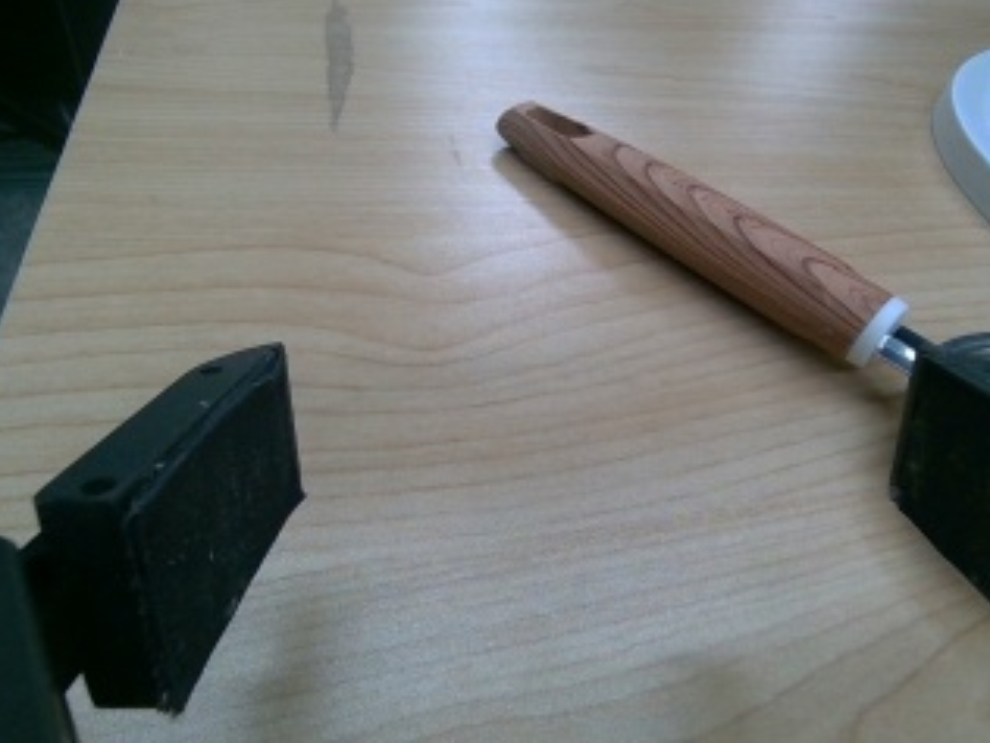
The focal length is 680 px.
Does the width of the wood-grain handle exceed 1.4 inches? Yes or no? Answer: no
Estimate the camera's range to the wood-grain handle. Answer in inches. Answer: Its depth is about 6.5 inches.
